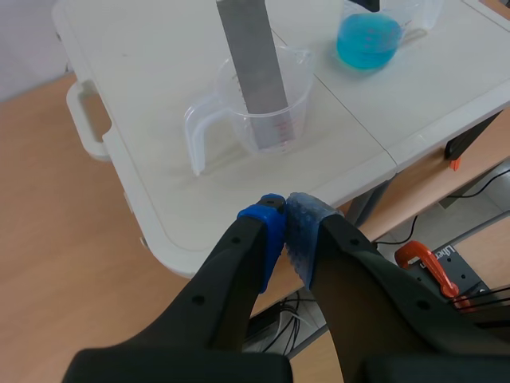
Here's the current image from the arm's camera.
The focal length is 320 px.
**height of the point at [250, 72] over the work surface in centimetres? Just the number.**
6.8

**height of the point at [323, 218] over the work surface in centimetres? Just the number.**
20.2

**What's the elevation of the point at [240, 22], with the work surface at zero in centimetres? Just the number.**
10.6

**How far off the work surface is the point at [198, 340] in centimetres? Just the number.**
23.7

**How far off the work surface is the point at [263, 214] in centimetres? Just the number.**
20.0

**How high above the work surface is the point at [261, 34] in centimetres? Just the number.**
9.4

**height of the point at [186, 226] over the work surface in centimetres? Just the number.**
0.0

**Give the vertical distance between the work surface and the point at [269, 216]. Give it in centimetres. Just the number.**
19.9

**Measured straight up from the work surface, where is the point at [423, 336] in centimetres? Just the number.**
23.7

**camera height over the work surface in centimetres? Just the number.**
30.2

